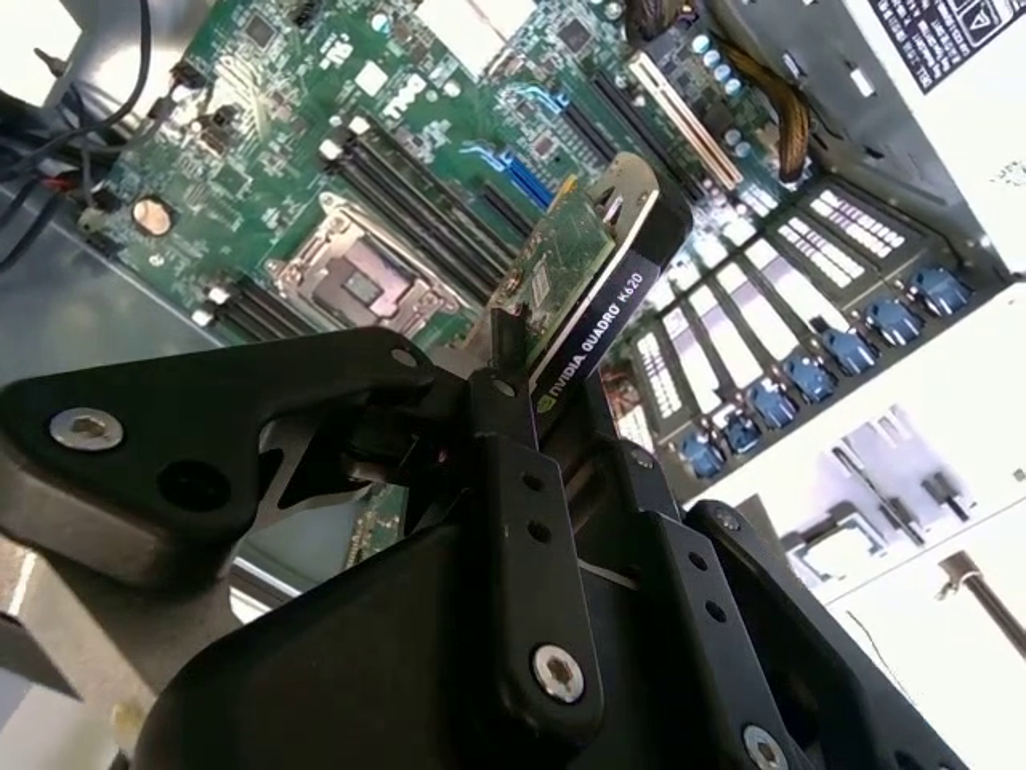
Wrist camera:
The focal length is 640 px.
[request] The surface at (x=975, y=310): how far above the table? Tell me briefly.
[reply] The surface at (x=975, y=310) is 0.148 meters above the table.
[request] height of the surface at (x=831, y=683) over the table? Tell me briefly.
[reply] Relative to the table, the height of the surface at (x=831, y=683) is 0.305 meters.
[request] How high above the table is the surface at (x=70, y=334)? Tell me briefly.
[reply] Relative to the table, the height of the surface at (x=70, y=334) is 0.065 meters.
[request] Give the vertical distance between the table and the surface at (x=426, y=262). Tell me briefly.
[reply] Relative to the table, the height of the surface at (x=426, y=262) is 0.000 meters.
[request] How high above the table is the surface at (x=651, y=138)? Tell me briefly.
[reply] Relative to the table, the height of the surface at (x=651, y=138) is 0.000 meters.
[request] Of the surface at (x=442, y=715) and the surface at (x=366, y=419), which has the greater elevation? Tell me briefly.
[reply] The one that's higher is the surface at (x=442, y=715).
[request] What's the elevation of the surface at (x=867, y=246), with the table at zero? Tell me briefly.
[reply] Measured up from the table, the surface at (x=867, y=246) is at 0.081 meters.
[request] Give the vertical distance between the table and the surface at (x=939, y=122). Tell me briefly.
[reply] Measured up from the table, the surface at (x=939, y=122) is at 0.140 meters.
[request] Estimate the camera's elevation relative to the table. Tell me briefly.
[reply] The lens's height over the table is 0.349 meters.
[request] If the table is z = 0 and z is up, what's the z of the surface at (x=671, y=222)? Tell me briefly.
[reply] The surface at (x=671, y=222) is 0.235 meters above the table.
